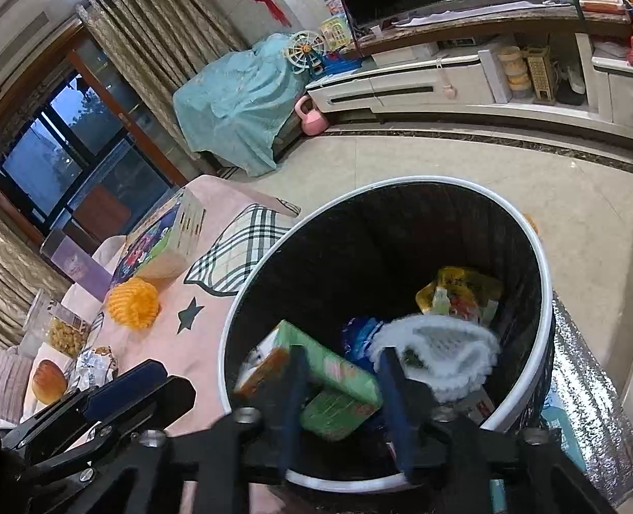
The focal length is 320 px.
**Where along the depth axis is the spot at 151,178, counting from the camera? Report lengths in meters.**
3.617 meters.

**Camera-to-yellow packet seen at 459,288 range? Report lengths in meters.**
0.212 meters.

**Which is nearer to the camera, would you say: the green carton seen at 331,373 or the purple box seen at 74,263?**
The green carton.

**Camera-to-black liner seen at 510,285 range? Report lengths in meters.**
0.176 meters.

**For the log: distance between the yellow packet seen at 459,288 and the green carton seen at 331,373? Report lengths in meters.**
0.110 meters.

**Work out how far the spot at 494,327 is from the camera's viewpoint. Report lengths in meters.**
0.201 meters.

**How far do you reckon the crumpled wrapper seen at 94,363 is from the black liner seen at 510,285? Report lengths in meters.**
0.464 meters.

